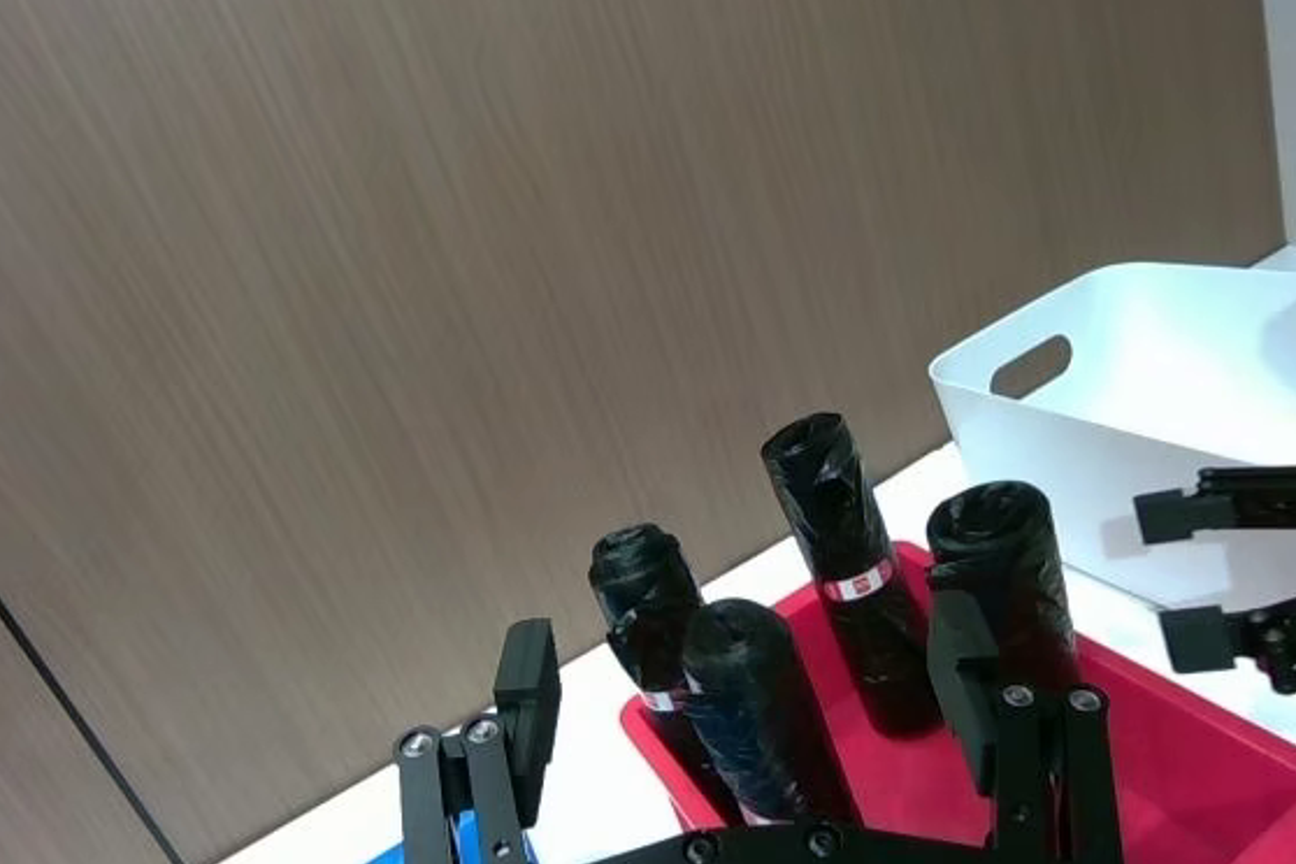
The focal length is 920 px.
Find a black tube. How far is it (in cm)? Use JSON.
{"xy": [811, 463], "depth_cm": 41.0}
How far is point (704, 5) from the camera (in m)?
0.566
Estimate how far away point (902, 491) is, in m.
0.660
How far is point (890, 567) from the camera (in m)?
0.432
